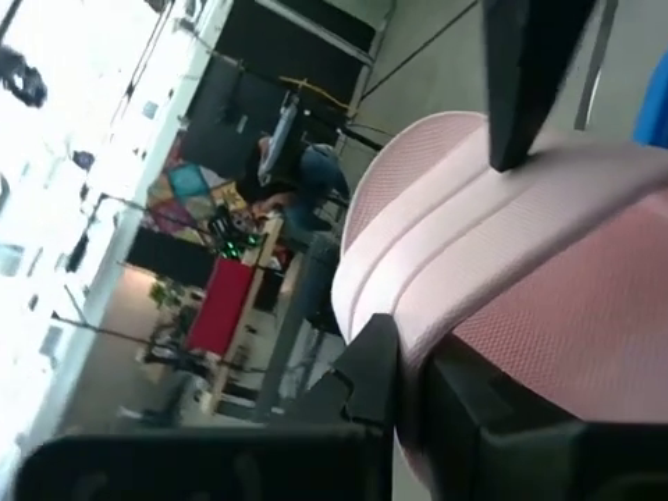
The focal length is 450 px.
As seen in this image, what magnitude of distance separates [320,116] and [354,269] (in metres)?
3.129

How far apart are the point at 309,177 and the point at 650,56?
2.251 metres

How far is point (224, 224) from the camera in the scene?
3.141 meters

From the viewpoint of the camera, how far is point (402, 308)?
0.099m

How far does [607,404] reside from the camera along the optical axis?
0.131 meters

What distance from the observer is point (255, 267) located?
277.0cm

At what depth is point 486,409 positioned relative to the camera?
0.060 metres

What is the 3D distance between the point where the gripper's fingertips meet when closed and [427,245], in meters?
0.022

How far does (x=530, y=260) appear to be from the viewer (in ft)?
0.283

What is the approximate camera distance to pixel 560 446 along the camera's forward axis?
37 millimetres

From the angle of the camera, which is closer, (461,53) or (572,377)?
(572,377)

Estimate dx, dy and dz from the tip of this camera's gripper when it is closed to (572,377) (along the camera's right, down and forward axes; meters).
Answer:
(0.059, 0.020, 0.028)

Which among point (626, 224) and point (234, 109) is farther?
point (234, 109)

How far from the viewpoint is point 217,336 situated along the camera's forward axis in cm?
265.2

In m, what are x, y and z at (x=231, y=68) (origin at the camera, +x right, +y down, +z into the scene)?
(-0.670, -1.197, 3.014)

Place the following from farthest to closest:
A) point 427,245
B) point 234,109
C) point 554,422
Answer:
point 234,109, point 427,245, point 554,422

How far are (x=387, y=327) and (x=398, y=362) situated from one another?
0.012 m

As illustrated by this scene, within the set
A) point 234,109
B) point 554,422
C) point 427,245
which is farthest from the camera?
point 234,109

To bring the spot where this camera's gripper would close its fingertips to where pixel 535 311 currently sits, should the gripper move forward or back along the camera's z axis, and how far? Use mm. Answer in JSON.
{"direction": "forward", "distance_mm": 37}

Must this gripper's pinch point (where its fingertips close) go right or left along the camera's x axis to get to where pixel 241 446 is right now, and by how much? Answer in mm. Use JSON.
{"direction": "left", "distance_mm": 23}

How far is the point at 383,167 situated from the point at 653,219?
8.9cm

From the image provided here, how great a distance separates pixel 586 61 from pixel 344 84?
3.730 meters

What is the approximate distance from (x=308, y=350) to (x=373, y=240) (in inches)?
121.17

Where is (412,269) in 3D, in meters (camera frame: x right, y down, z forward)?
(0.019, 0.004, 0.106)

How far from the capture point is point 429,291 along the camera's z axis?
0.096 m

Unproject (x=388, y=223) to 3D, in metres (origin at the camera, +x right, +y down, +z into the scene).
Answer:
(0.016, -0.008, 0.133)
